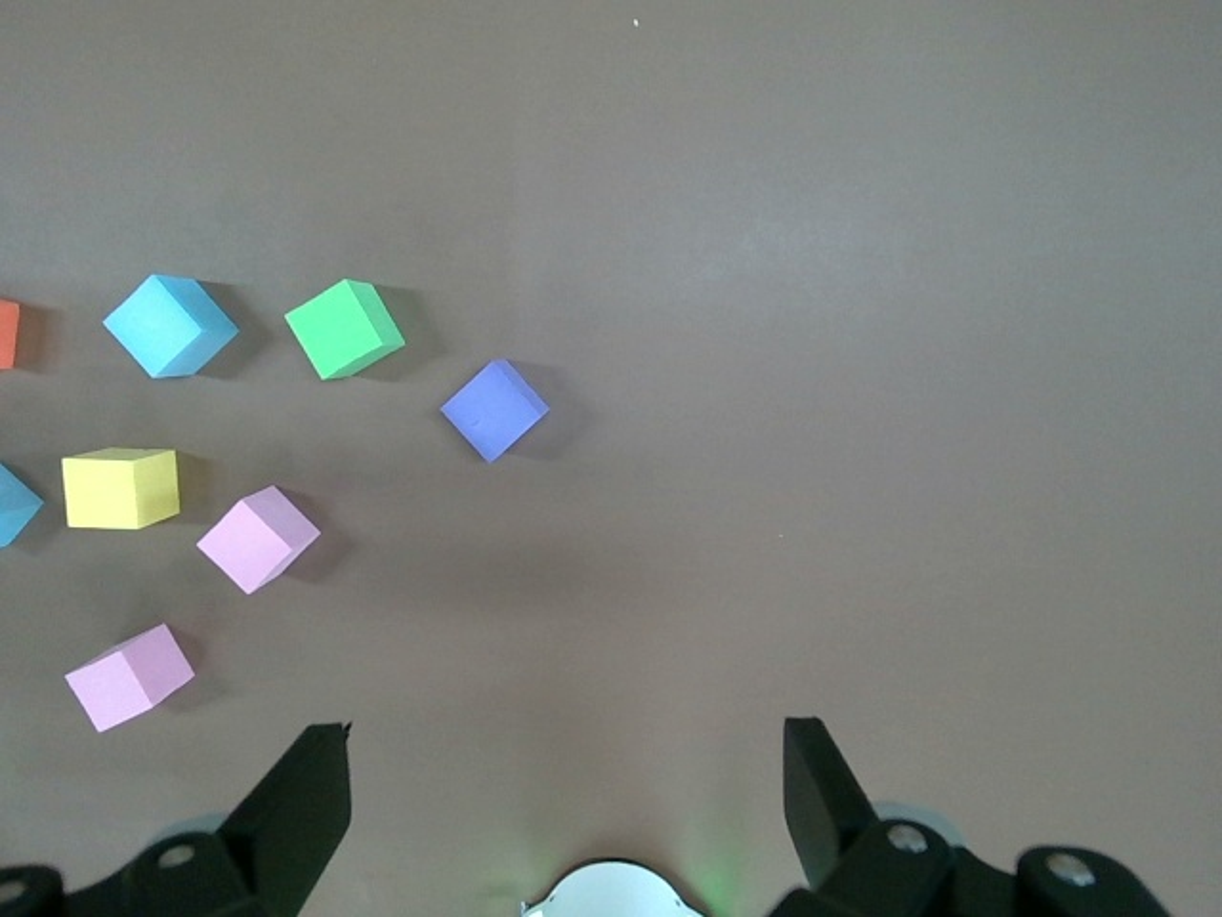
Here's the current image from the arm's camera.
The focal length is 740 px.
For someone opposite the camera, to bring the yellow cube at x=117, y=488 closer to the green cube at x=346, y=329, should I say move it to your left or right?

left

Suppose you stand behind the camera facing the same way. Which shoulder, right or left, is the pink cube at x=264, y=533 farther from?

right

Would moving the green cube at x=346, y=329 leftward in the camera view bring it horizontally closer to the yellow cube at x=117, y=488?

yes

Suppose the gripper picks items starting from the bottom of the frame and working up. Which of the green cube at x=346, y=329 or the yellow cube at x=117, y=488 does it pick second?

the green cube

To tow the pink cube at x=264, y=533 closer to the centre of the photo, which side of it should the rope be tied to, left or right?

right

